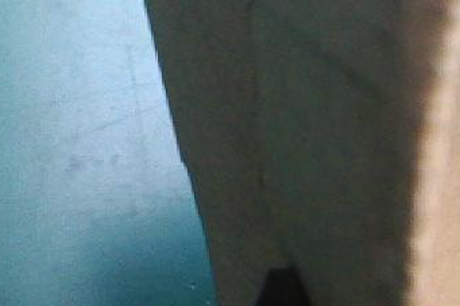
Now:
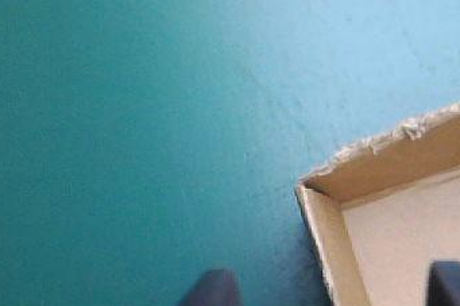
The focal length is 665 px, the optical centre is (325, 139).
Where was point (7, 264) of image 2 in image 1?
out of view
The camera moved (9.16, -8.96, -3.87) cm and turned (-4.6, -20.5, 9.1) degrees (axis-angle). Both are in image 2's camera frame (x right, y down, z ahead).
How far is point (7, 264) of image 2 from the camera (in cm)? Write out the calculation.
Same point in image 1: out of view, so can't triangulate
Depth by eye ~ 37.6 cm
